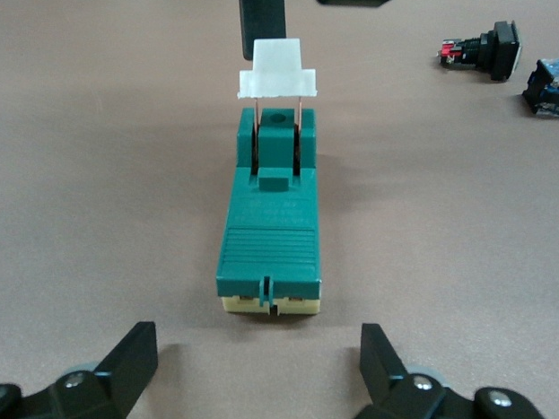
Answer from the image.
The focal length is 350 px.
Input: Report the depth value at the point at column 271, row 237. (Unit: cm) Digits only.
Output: 16
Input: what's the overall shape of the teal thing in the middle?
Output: long and blocky, roughly rectangular
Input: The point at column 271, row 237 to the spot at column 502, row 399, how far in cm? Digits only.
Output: 10
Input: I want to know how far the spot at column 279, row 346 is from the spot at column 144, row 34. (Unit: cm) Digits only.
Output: 39
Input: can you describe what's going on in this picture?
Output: a teal plastic part with a cream base and a white piece at its far end sits in the middle of a plain greyish-beige surface. two small black components lie off to the upper right, and black gripper fingers reach in from the bottom corners. a bit of something dark also pokes in at the top edge.
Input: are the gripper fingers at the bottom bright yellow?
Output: no, the gripper fingers are black.
